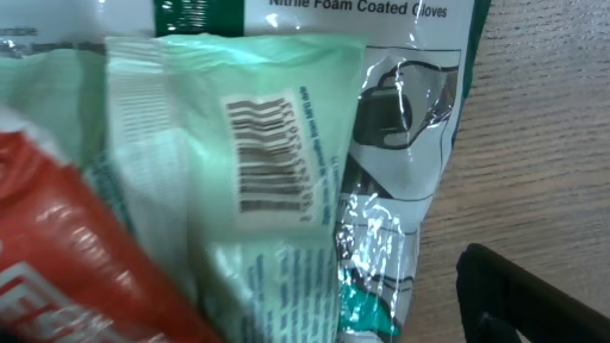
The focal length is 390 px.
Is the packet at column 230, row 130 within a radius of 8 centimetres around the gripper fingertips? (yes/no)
yes
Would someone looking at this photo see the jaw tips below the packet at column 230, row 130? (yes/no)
yes
